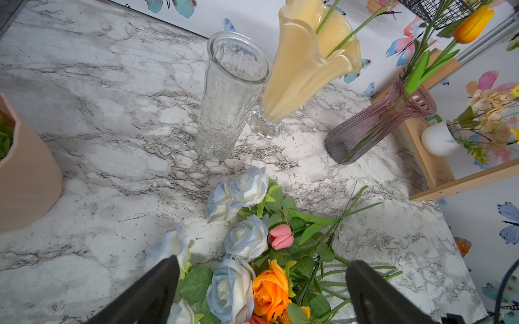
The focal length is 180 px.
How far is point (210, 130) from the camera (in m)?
0.276
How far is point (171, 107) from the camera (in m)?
0.369
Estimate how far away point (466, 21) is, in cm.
27.3
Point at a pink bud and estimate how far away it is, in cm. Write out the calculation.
Position in the image: (282, 237)
Opposite edges: (270, 242), (291, 232)
Size in the image = sqrt((291 - 270)^2 + (242 - 232)^2) = 23 px
Real size: about 3.7 cm
Distance from the camera = focal length * real size / size in the image = 180 * 3.7 / 23 = 29.0 cm
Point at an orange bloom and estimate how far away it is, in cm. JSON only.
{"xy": [269, 289], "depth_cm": 23.0}
